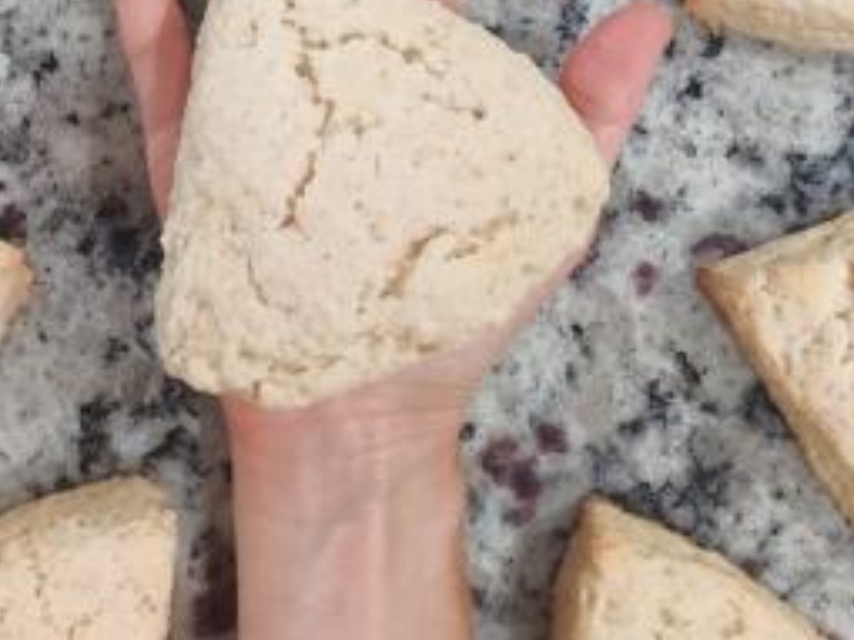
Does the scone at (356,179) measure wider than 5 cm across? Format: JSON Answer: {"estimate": true}
